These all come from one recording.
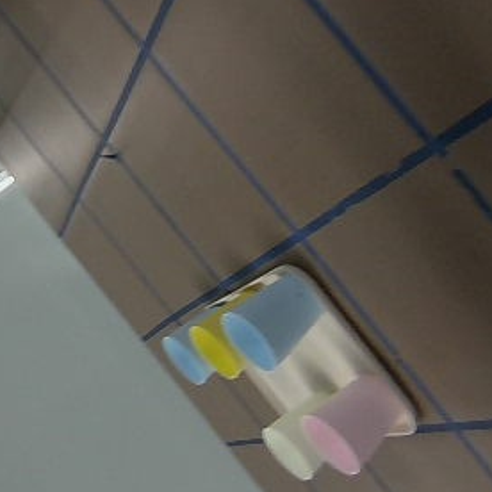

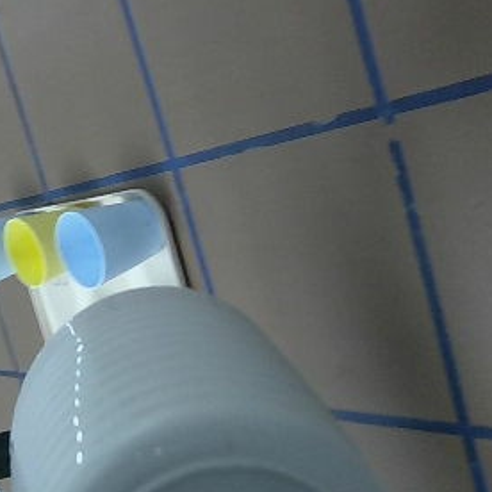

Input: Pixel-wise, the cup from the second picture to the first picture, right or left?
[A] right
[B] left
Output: [A] right
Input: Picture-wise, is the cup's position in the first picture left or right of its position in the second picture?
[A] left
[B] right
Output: [B] right
